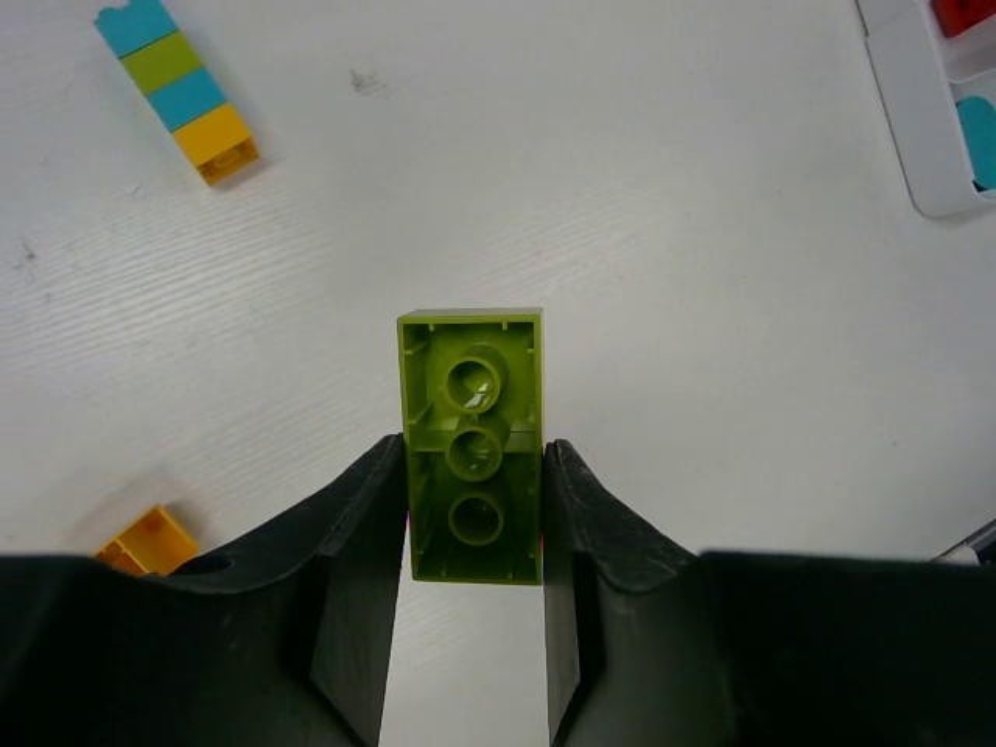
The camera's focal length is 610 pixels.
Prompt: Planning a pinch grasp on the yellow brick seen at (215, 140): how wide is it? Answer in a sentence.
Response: My estimate is 3.0 centimeters.

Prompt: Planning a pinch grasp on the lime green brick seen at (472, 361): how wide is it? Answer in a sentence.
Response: My estimate is 3.1 centimeters.

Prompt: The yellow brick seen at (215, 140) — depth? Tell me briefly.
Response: Looks like 28.8 centimeters.

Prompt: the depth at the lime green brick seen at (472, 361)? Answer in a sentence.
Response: It's 13.8 centimeters away.

